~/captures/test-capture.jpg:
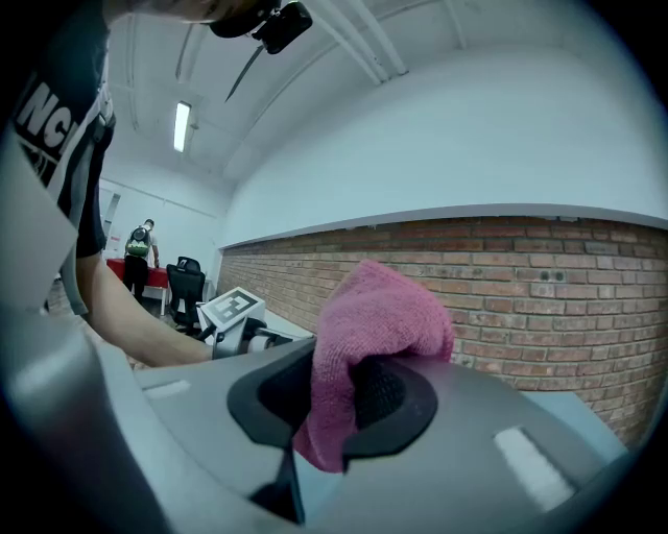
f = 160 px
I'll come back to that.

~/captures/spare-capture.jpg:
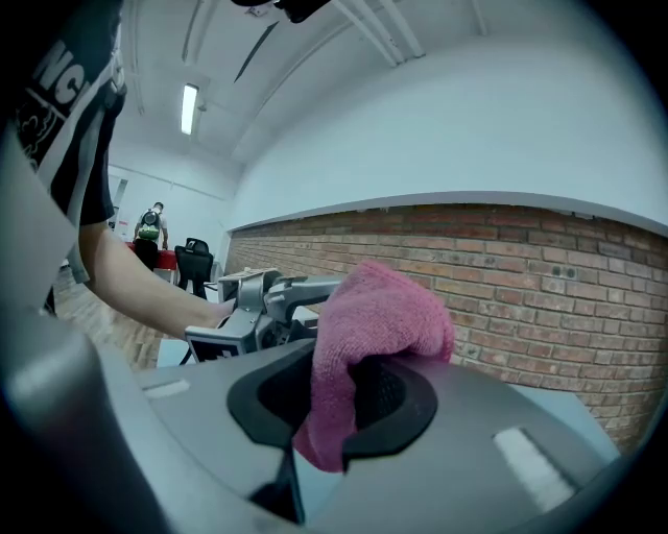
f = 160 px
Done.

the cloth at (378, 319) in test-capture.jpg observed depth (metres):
0.08
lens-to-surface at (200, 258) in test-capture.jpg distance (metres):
2.72
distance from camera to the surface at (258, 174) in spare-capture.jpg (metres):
2.13
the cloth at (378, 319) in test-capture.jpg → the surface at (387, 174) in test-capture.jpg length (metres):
0.80
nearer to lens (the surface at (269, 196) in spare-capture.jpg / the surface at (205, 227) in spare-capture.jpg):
surface at (269, 196) in spare-capture.jpg
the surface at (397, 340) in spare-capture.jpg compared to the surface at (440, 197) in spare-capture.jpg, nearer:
surface at (397, 340) in spare-capture.jpg
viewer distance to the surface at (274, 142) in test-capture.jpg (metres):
2.17
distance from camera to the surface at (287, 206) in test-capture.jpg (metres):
1.25
